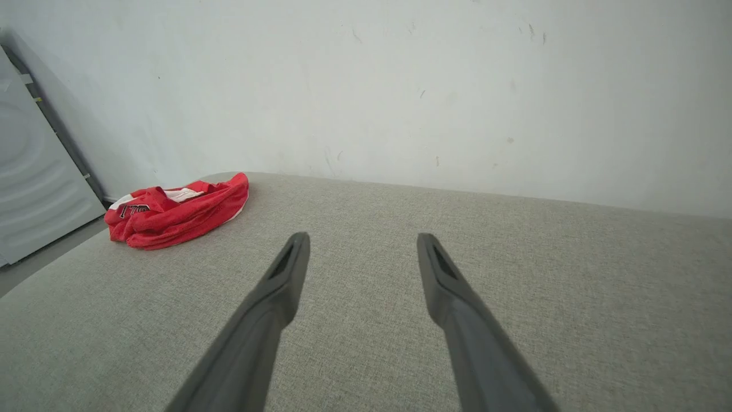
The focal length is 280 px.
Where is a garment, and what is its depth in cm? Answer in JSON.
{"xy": [156, 218], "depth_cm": 35.2}
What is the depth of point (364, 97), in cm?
55.6
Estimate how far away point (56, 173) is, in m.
1.298
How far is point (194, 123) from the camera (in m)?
0.836
